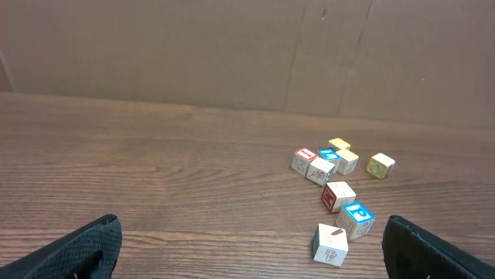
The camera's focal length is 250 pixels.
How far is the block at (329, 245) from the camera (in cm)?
27.0
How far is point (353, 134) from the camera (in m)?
0.570
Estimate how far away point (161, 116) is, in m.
0.534
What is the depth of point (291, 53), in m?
0.568
